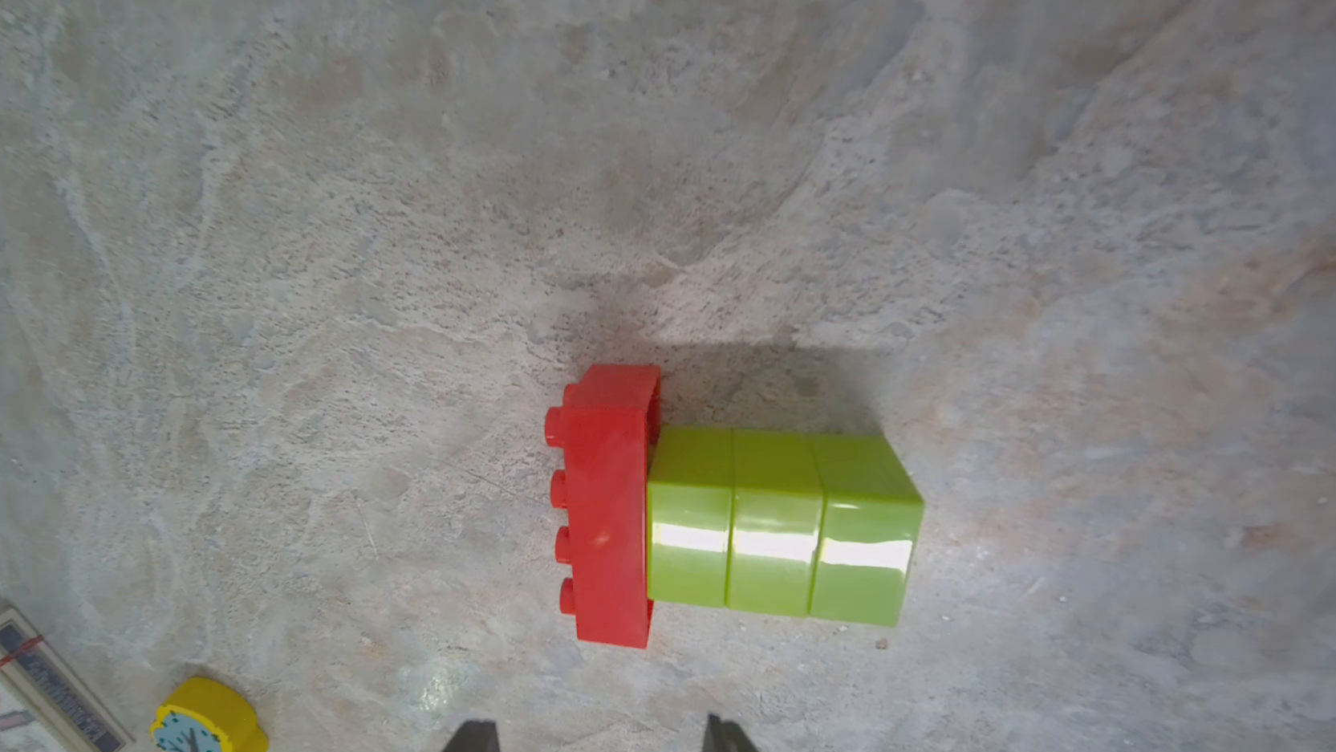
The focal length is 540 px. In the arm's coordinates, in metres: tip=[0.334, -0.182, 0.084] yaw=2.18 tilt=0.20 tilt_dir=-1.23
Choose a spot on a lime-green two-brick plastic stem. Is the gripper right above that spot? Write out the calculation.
Lime-green two-brick plastic stem: pixel (785, 519)
Where the gripper would land: (634, 587)
Error right in the image ~ 0.032 m
Error up in the image ~ 0.024 m
Image right, in the arm's axes = (cos(yaw), sin(yaw)) = (cos(2.18), sin(2.18)) = (-0.572, 0.820)
Image up, in the arm's axes = (-sin(yaw), cos(yaw)) = (-0.820, -0.572)
Move = error right * image right + error up * image up = 0.032 * (-0.572, 0.820) + 0.024 * (-0.820, -0.572) = (-0.038, 0.013) m
New position = tip + move = (0.334, -0.182) + (-0.038, 0.013) = (0.296, -0.169) m
Length of the move = sqrt((-0.038)**2 + 0.013**2) = 0.040 m
Lined up (within 0.02 m)? 0.040 >= 0.02, so no
